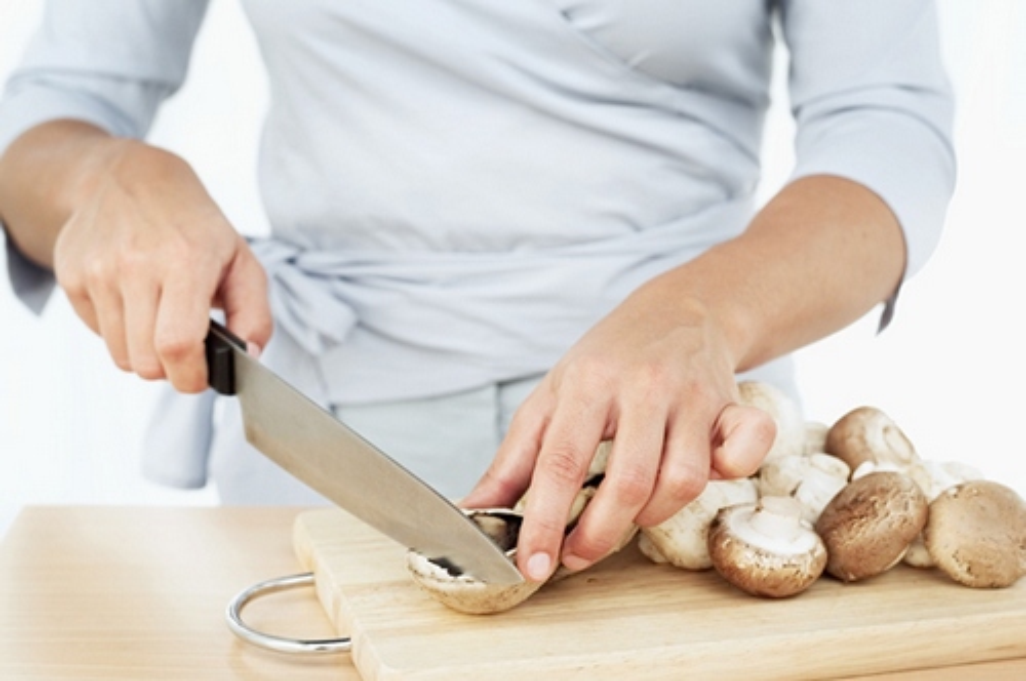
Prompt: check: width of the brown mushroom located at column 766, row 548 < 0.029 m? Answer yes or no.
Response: no

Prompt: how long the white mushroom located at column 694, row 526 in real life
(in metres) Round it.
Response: about 0.06 m

